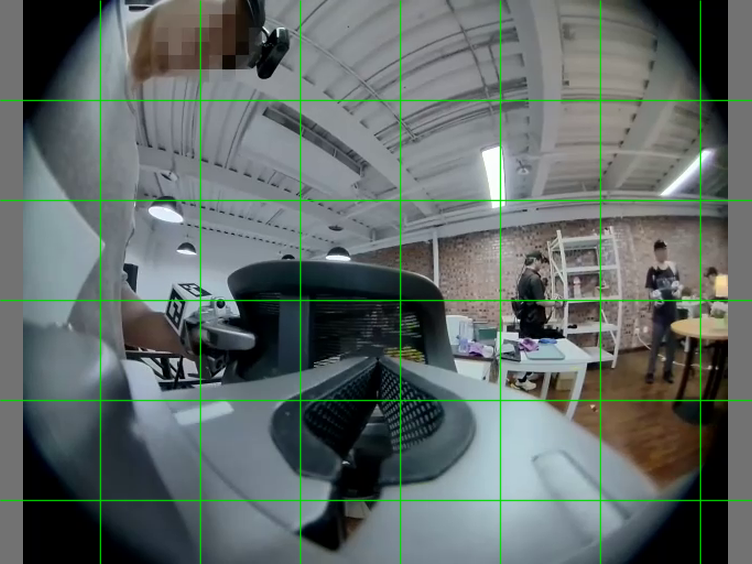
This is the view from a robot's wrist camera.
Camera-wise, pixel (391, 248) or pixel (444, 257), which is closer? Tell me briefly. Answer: Measured from the camera, the closer of pixel (391, 248) and pixel (444, 257) is pixel (444, 257).
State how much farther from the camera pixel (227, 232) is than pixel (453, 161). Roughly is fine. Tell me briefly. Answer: Subtracting the depth of pixel (453, 161) from that of pixel (227, 232) gives 2.2 m.
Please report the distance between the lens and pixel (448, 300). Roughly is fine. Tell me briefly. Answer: Relative to the camera, pixel (448, 300) sits at a depth of 3.2 m.
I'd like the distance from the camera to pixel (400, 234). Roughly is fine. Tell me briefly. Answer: Pixel (400, 234) lies at roughly 4.1 m from the camera.
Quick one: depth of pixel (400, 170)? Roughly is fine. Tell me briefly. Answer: Pixel (400, 170) has a depth from the camera of 2.1 m.
